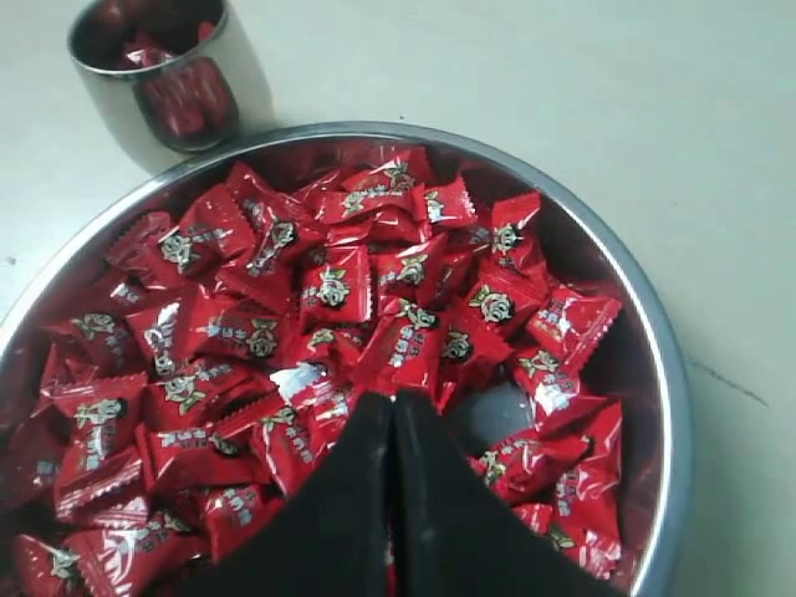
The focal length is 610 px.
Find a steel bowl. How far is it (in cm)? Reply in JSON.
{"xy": [634, 367], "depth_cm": 19.9}
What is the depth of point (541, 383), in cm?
21.2
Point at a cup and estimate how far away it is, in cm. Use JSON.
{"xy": [172, 75], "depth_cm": 23.6}
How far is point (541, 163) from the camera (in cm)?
28.8
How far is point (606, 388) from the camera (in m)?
0.212
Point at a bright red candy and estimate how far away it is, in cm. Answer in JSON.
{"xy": [573, 322], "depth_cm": 21.2}
